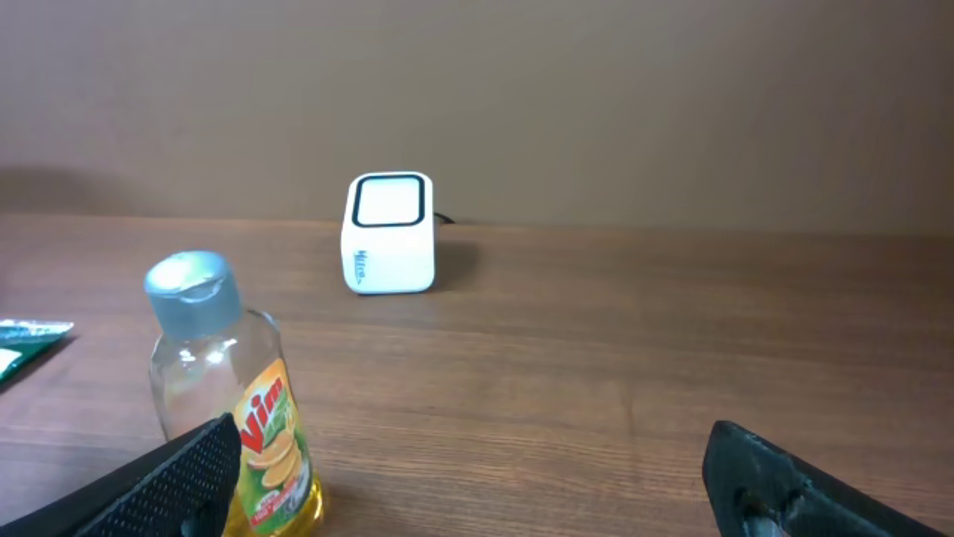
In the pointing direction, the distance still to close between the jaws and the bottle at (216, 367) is 89 mm.
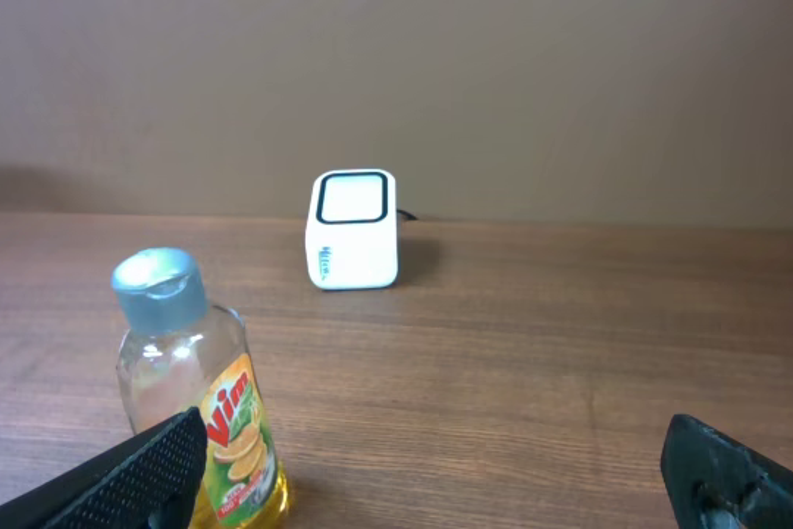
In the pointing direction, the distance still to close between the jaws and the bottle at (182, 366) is 89 mm.
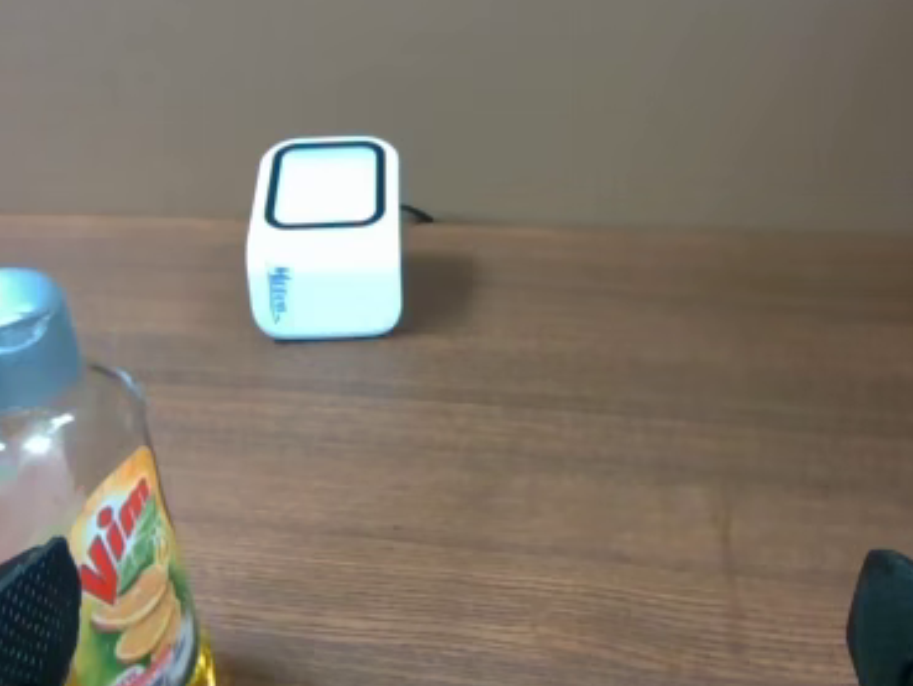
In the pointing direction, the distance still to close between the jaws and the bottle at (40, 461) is 89 mm.
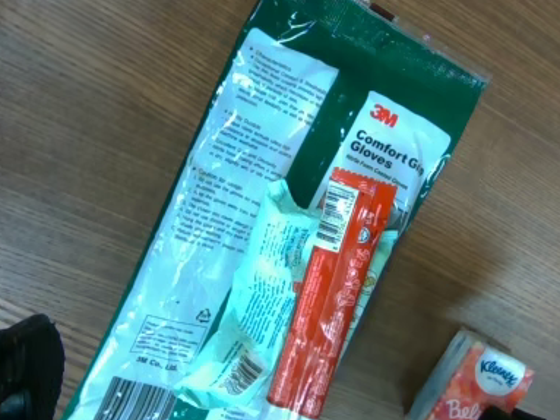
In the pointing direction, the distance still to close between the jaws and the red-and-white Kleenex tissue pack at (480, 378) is 136 mm.
